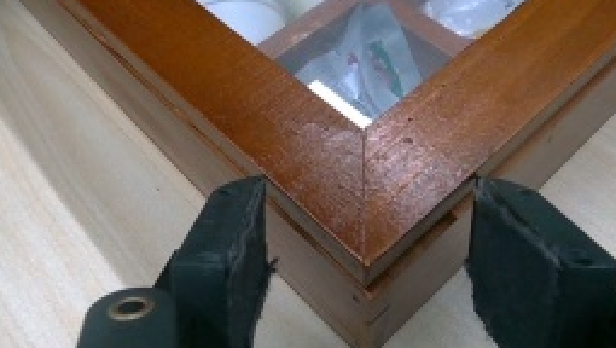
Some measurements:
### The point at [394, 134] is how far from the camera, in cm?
The point at [394, 134] sits about 10.7 cm away.

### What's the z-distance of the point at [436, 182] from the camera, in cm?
10.0 cm.

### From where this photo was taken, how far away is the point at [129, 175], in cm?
18.2 cm from the camera.

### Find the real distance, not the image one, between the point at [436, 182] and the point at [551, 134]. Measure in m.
0.033 m

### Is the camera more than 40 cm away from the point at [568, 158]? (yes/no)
no

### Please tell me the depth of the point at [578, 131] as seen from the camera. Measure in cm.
Around 14.8 cm.

